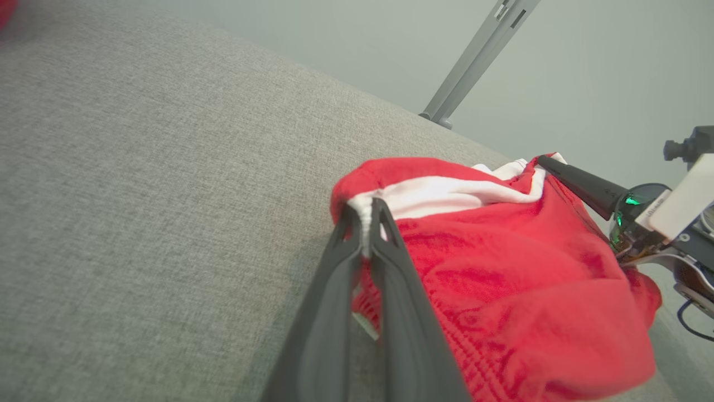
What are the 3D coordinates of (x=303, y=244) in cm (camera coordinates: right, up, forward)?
(-2.5, -2.5, 13.0)

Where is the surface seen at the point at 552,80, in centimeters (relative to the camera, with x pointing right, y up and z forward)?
(41.2, 23.7, 55.7)

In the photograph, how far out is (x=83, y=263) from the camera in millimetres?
91

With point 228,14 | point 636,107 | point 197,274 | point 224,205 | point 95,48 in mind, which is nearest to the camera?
point 197,274

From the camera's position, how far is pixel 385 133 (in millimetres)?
226

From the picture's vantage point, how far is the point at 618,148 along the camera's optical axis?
0.68 meters

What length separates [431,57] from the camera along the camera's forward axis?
535mm

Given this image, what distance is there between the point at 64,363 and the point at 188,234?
5.3 cm

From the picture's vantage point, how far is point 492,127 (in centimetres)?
64.7

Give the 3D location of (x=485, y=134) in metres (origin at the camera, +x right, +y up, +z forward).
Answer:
(0.315, 0.143, 0.664)

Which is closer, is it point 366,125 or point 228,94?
point 228,94

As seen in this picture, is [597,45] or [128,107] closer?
[128,107]

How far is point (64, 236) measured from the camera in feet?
0.30

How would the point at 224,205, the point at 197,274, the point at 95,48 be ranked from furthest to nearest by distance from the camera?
the point at 95,48, the point at 224,205, the point at 197,274

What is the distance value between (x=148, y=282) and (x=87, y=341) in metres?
0.02

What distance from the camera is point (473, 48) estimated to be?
0.52 metres

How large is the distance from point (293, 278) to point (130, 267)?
2.36 inches

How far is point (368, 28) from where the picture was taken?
0.49m

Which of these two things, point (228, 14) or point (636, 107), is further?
point (636, 107)

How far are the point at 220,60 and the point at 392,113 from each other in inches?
5.93

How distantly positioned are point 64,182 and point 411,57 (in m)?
0.56

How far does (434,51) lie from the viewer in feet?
1.73

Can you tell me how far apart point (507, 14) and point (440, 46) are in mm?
123
